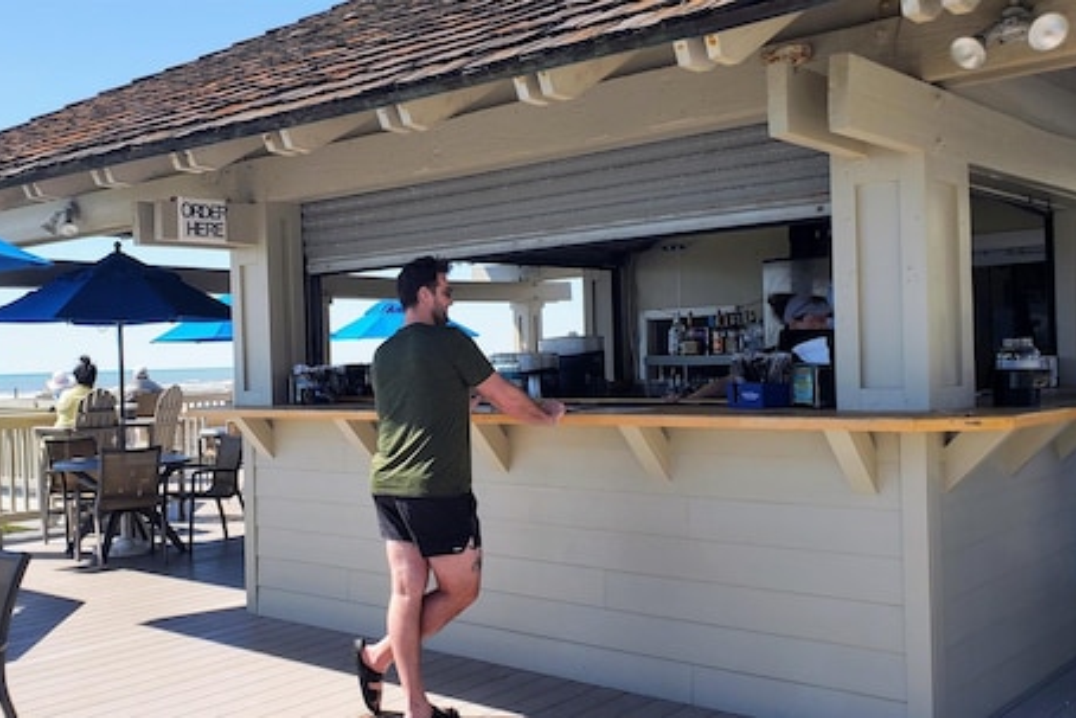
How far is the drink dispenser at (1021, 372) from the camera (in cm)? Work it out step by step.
Opposite edges: (1021, 337), (1021, 407)
Physical size ~ 24.3 cm
Apparent size = 407 - 337 = 70 px
Focal length ~ 1080 px
Distance = focal length * physical size / apparent size = 1080 * 24.3 / 70 = 374.9 cm
